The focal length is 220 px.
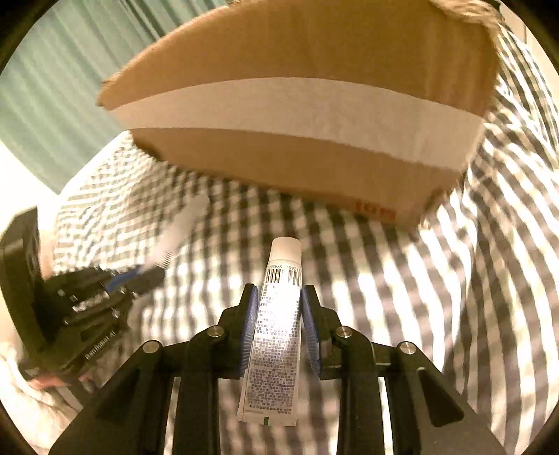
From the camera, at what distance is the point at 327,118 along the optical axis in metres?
0.086

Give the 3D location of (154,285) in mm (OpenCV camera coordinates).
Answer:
(-137, 54, 205)

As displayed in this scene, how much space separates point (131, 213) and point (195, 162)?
17.1 centimetres

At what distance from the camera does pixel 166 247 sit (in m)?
0.224

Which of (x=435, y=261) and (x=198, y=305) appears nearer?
(x=435, y=261)

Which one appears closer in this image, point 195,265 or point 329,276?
point 329,276

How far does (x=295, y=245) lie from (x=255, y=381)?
93 mm

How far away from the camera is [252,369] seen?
0.090m

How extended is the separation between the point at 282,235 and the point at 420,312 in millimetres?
127

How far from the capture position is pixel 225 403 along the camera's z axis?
0.430ft

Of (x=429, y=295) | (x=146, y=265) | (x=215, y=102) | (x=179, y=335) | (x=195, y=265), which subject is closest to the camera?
(x=215, y=102)

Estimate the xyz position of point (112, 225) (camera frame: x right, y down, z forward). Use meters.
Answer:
(-0.292, -0.018, 0.297)

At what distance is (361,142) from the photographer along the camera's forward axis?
9.1 centimetres

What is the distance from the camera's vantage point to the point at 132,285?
0.190m

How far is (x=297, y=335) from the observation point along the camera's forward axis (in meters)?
0.105

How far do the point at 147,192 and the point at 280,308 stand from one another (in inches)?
11.30

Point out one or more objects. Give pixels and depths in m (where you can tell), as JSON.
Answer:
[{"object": "box", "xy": [297, 147]}, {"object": "comb", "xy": [182, 228], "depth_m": 0.227}, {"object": "white tube", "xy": [278, 336], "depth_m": 0.103}]

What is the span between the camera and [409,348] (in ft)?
0.219
